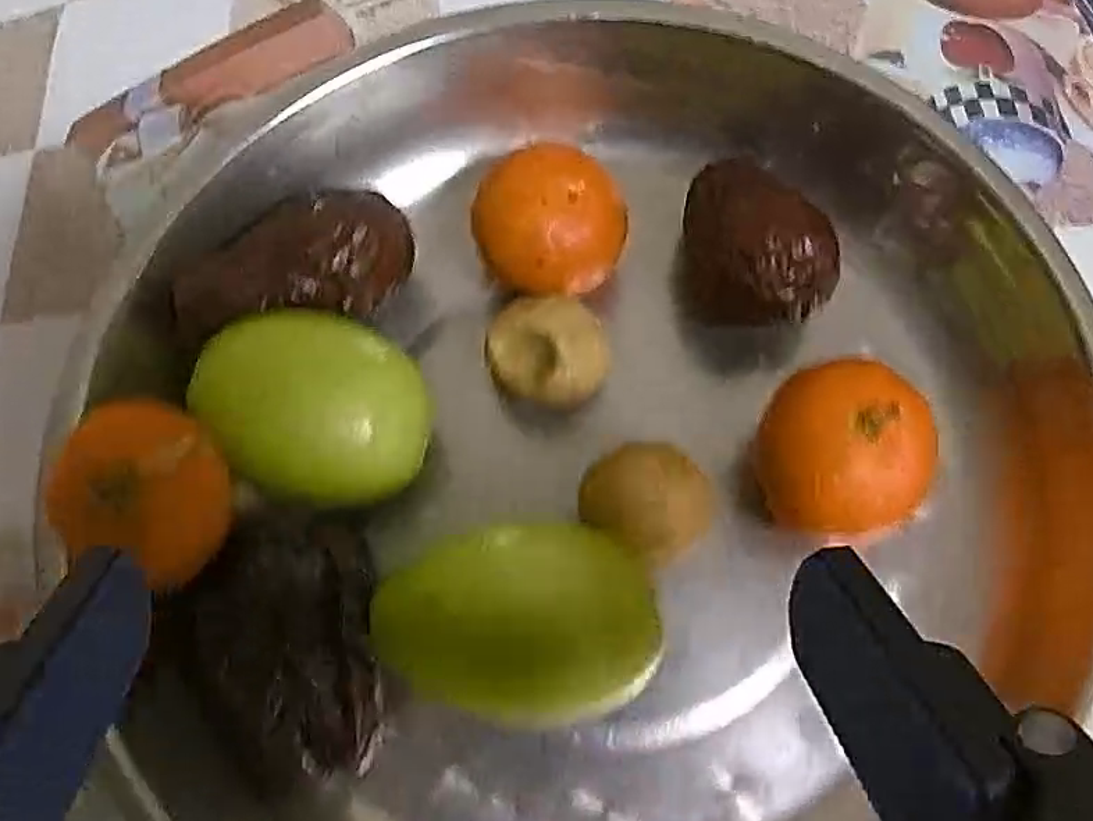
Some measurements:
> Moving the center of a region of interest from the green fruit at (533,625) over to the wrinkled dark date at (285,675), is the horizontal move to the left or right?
left
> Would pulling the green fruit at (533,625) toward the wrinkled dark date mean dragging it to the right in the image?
no
